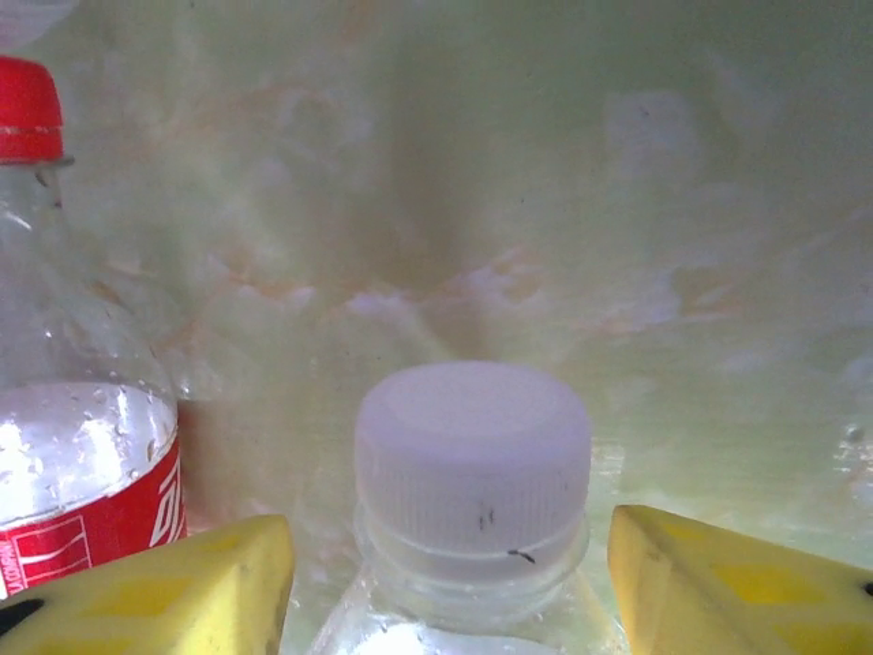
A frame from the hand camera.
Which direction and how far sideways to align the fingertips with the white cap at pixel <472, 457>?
It's 2 mm right.

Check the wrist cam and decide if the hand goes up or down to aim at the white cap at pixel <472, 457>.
It's up.

